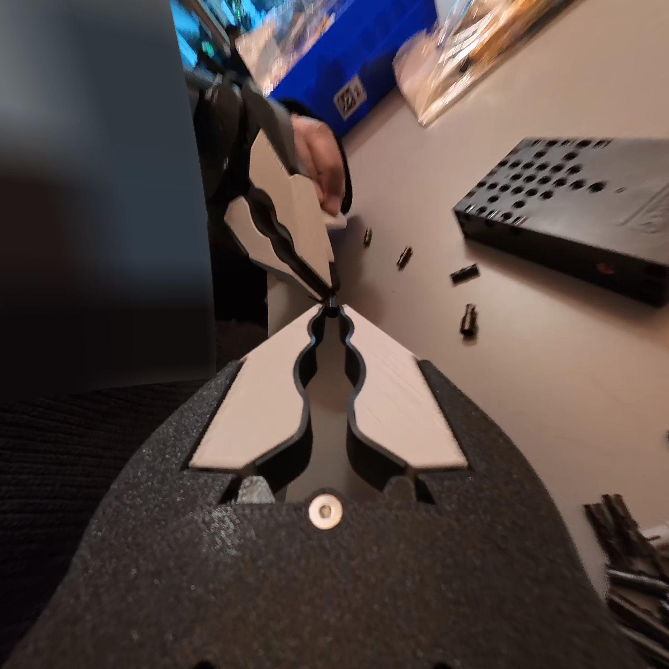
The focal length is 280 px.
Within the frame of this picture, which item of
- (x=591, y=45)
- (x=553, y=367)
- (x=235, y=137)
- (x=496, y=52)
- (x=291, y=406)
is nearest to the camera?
(x=291, y=406)

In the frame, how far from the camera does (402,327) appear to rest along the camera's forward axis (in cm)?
17.9

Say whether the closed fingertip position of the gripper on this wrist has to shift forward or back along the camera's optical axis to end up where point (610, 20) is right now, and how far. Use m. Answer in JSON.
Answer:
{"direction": "forward", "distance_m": 0.053}

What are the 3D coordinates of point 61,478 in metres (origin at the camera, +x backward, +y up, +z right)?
(-0.153, -0.079, -0.149)

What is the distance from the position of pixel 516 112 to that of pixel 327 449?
0.285m

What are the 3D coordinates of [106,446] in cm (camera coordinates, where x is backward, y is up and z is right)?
(-17.3, -6.9, -14.1)

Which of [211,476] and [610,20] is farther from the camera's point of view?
[610,20]

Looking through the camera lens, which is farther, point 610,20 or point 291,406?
point 610,20

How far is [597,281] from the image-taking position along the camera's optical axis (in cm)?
12.5

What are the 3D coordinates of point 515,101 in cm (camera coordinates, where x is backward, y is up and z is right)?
(-22.4, 18.6, 14.5)

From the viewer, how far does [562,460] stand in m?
0.105

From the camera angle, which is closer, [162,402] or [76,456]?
[76,456]

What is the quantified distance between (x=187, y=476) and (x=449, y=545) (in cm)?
5.4

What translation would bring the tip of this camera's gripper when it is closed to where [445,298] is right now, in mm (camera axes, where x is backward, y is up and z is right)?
(-19, 8, 68)

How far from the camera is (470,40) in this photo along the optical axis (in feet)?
0.888

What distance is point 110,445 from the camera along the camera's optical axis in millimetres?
175

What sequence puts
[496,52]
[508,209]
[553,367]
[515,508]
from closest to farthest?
[515,508] → [553,367] → [508,209] → [496,52]

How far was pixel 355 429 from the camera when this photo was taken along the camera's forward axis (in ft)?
0.238

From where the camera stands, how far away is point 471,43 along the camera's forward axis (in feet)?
0.877

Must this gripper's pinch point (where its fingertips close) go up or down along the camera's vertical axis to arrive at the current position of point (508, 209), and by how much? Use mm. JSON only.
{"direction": "up", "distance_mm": 50}

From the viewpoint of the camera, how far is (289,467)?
7.0cm

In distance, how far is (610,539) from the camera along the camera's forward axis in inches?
3.41

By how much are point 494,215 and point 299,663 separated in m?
0.179

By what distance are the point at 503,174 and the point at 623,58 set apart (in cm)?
12.7

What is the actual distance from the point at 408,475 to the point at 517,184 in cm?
16.3

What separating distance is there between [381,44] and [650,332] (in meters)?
0.446

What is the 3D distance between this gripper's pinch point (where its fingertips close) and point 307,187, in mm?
68
